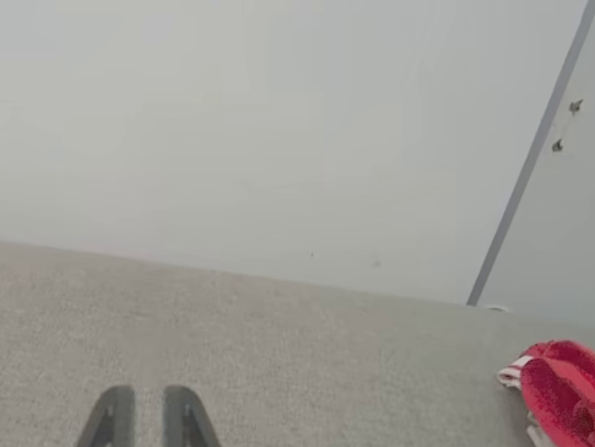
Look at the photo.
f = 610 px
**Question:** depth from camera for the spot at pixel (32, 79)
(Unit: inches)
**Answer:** 21.4 inches

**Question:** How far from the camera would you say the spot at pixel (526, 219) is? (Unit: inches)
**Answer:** 28.4 inches

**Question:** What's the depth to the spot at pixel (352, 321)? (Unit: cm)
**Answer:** 39.9 centimeters

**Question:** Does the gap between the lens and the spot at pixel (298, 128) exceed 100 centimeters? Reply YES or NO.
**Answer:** NO

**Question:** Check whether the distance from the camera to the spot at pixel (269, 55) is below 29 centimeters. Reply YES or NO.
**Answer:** NO

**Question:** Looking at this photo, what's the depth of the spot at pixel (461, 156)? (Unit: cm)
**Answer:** 61.7 centimeters

